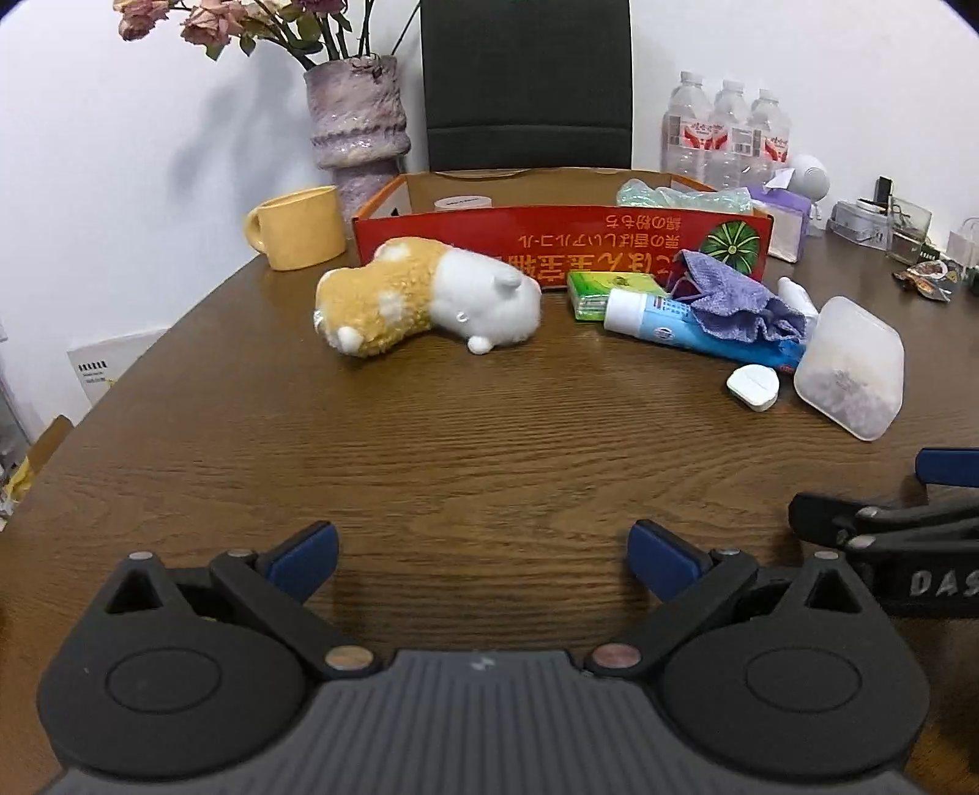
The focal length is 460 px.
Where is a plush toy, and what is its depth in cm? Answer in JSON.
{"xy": [416, 285], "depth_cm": 26.6}
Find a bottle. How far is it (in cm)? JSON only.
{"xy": [688, 136], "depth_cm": 51.8}
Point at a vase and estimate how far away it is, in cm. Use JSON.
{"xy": [352, 95], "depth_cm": 44.2}
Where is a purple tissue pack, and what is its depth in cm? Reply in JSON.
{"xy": [790, 208], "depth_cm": 39.8}
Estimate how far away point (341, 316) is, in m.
0.248
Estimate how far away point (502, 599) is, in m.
0.145
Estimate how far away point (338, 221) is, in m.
0.460
